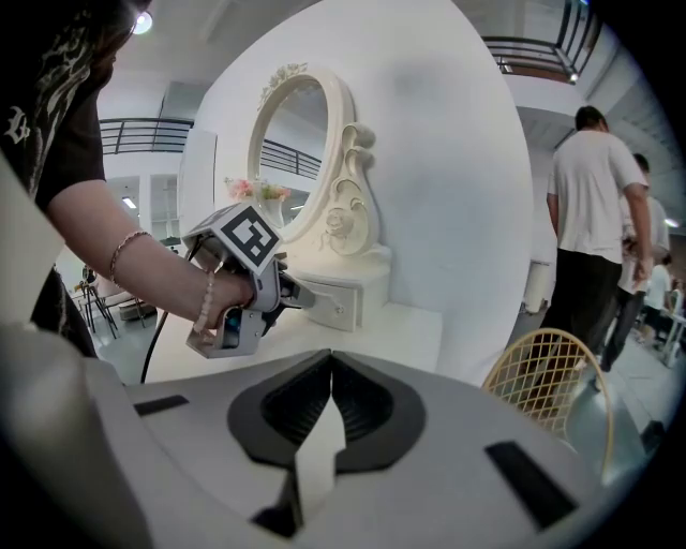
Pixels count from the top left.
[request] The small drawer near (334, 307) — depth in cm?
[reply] Approximately 26.3 centimeters.
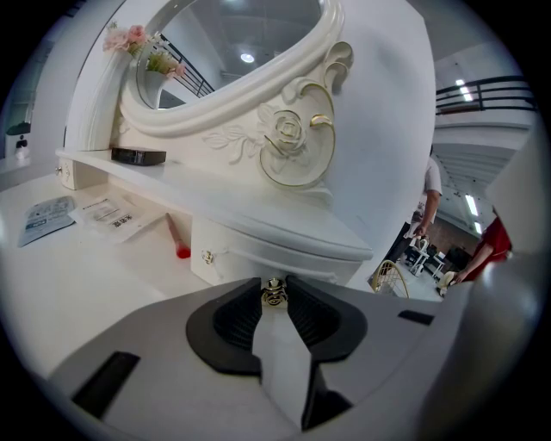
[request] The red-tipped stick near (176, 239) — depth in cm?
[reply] Approximately 15.2 centimeters.
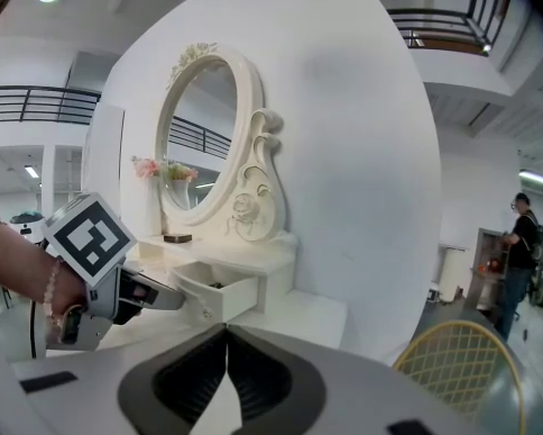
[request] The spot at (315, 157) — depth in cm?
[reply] Approximately 37.2 centimeters.
